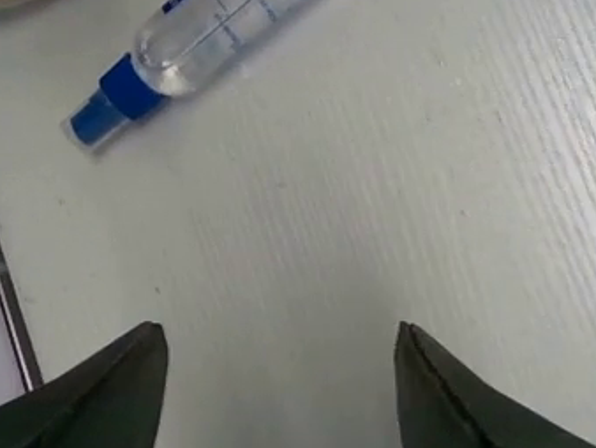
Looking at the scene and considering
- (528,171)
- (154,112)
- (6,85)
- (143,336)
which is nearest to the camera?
(143,336)

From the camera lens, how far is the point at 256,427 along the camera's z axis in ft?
0.913

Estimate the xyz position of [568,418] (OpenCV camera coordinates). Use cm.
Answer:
(9.8, 7.1, 24.5)

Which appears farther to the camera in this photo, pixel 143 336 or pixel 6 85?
pixel 6 85

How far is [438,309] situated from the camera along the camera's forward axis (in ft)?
0.851

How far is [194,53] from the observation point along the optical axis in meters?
0.267

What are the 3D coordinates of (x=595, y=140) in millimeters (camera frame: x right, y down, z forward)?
(106, -30, 246)

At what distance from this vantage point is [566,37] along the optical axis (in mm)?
250

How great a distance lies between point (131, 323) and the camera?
0.970 ft

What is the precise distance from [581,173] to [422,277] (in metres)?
0.068

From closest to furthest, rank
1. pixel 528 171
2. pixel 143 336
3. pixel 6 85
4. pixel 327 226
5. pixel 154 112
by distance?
1. pixel 143 336
2. pixel 528 171
3. pixel 327 226
4. pixel 154 112
5. pixel 6 85

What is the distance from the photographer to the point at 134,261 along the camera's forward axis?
29.6 centimetres

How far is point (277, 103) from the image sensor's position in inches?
11.04

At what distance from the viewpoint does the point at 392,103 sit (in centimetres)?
26.7

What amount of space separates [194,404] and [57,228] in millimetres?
99

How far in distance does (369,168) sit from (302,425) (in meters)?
0.105

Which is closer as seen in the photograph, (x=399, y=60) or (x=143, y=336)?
(x=143, y=336)

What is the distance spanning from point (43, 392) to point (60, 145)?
225 millimetres

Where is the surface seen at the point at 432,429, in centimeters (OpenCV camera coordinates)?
(2.2, 3.3, 10.9)

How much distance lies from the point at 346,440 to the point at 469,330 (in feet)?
0.213

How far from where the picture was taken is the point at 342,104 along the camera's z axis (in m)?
0.273

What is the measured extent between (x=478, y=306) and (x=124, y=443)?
0.556 ft

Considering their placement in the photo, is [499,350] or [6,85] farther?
[6,85]
